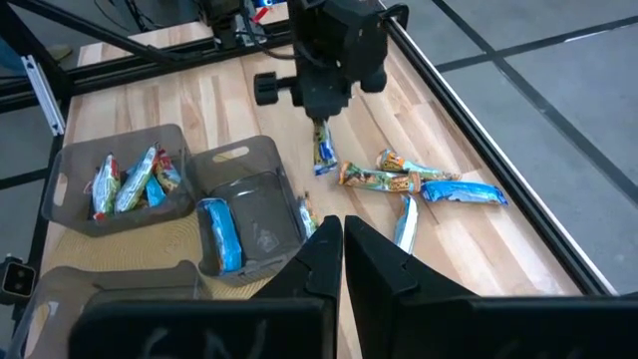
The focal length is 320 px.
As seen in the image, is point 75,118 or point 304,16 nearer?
point 304,16

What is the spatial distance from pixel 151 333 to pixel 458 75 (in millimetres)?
2147

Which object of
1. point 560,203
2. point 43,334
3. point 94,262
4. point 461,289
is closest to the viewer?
point 461,289

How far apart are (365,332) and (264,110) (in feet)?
1.969

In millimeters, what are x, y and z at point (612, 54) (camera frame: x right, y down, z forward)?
(1790, -742, 1948)

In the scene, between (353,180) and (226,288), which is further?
(353,180)

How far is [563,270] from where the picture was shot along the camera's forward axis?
17.38 inches

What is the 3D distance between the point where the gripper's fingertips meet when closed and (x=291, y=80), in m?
0.378

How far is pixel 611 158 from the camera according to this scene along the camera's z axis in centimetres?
153.9

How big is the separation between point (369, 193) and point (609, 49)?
238.1 centimetres

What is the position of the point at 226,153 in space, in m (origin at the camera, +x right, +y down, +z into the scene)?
(-0.138, -0.037, 0.500)

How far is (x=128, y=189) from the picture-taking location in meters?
0.494

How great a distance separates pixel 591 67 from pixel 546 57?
0.243 meters

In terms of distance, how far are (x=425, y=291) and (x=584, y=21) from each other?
291.6 cm

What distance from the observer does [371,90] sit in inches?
17.69

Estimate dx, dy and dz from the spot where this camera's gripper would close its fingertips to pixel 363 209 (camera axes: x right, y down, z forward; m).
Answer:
(0.062, 0.033, 0.402)

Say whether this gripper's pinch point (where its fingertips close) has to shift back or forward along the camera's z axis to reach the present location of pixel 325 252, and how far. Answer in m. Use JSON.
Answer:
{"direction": "back", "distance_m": 0.033}

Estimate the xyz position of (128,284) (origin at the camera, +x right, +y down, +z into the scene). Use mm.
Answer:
(-255, 145, 435)

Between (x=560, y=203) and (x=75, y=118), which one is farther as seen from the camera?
(x=560, y=203)

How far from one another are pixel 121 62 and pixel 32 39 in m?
0.152

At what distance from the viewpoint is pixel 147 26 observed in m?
1.659

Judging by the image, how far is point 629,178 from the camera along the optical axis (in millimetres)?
1476

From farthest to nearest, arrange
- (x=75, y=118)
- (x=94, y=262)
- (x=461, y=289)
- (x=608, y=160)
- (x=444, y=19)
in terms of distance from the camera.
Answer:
(x=444, y=19)
(x=608, y=160)
(x=75, y=118)
(x=94, y=262)
(x=461, y=289)

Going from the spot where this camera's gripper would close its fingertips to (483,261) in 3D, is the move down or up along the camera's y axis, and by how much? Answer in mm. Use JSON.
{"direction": "down", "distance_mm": 101}

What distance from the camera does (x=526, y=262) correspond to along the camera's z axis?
45.1 cm

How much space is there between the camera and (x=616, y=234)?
4.359 feet

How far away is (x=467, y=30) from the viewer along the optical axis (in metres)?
2.141
